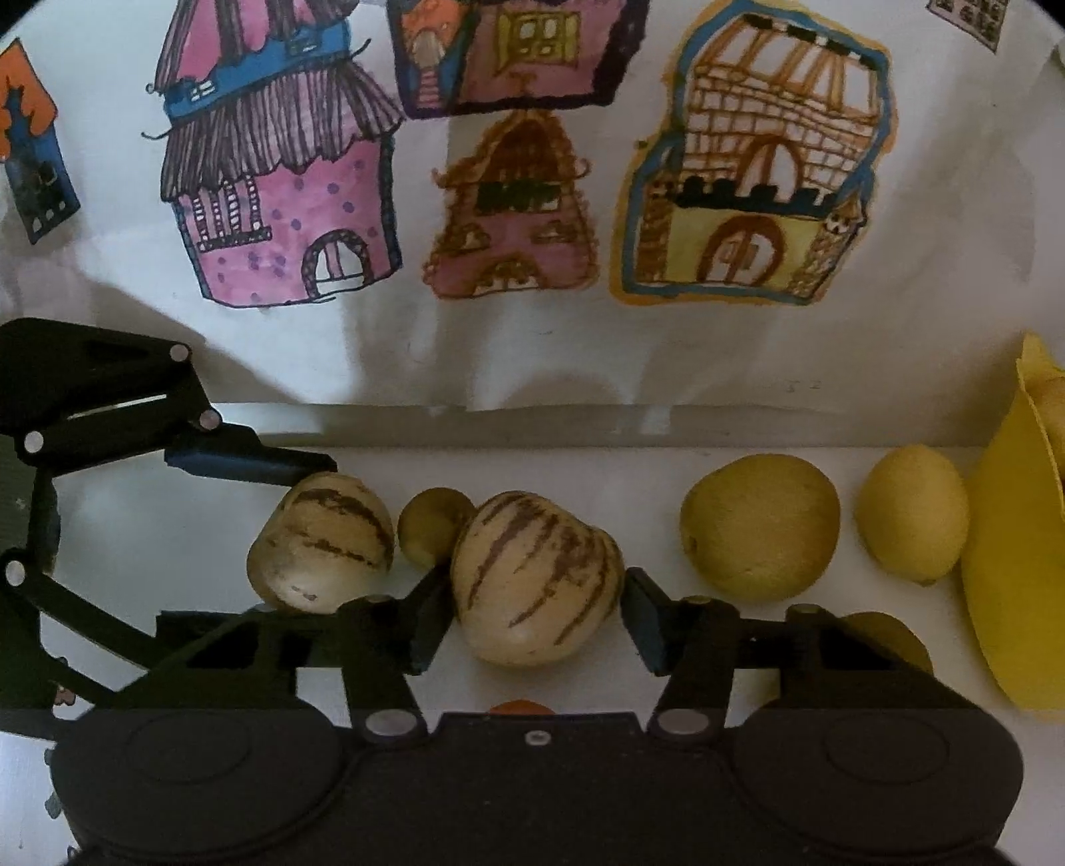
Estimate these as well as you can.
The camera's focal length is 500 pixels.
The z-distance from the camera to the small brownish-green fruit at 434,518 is 16 centimetres.
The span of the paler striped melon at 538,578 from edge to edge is 4 centimetres.
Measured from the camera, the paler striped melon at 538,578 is 12 centimetres away.
